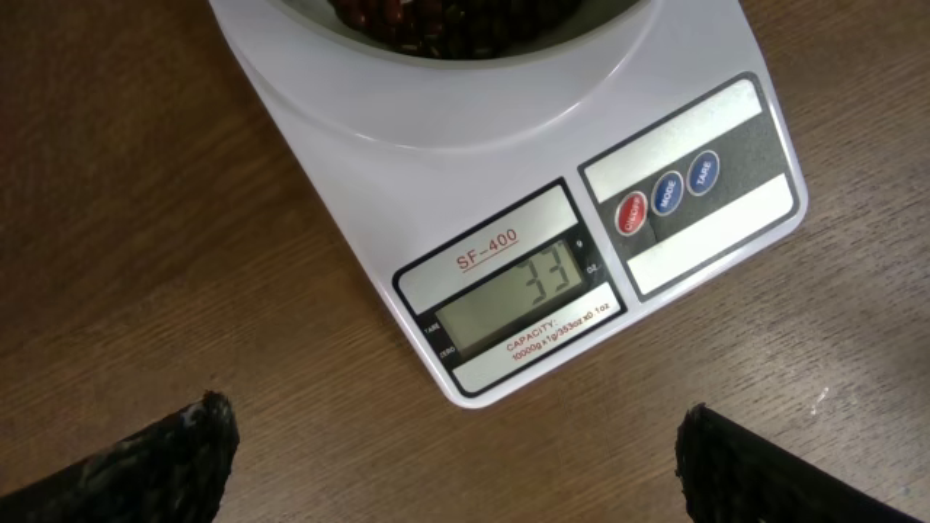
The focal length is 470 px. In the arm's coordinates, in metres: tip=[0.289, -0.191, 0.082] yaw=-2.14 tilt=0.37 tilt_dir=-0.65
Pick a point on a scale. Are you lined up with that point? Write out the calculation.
Scale: pixel (550, 180)
Where the gripper would land: (456, 340)
Offset right in the picture ≈ 0.031 m
Offset up in the picture ≈ 0.055 m
Picture right, in the arm's axes = (cos(yaw), sin(yaw)) = (cos(-2.14), sin(-2.14)) = (-0.539, -0.842)
Picture up, in the arm's axes = (-sin(yaw), cos(yaw)) = (0.842, -0.539)
Move = offset right · picture right + offset up · picture up = 0.031 · (-0.539, -0.842) + 0.055 · (0.842, -0.539) = (0.030, -0.056) m
Goal = tip + move = (0.289, -0.191) + (0.030, -0.056) = (0.319, -0.247) m
Length of the move = √(0.030² + (-0.056)²) = 0.064 m
Lined up (within 0.02 m)? 0.064 ≥ 0.02, so no
